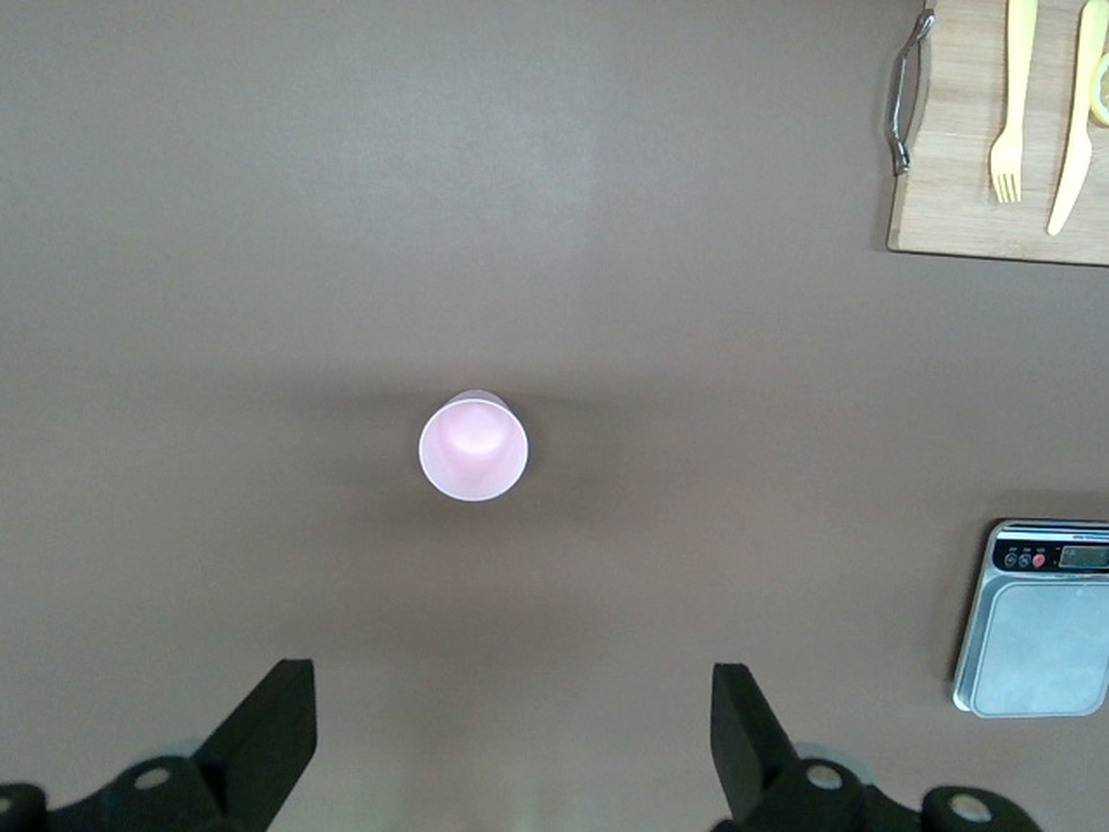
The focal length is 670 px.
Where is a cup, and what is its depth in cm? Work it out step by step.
Position in the image: (472, 444)
Edges: (435, 487), (511, 411)
Size in pixels = √((511 − 435)² + (487 − 411)²) = 107 px
Actual size ≈ 8.5 cm
Distance from the camera = focal length × actual size ÷ size in pixels = 670 × 8.5 ÷ 107 = 53.2 cm
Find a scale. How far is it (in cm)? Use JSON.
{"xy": [1040, 626], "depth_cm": 63.3}
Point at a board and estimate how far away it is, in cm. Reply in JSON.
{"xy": [971, 208], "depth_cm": 55.0}
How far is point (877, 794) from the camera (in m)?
0.108
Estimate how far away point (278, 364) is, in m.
0.529
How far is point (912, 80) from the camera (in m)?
0.526
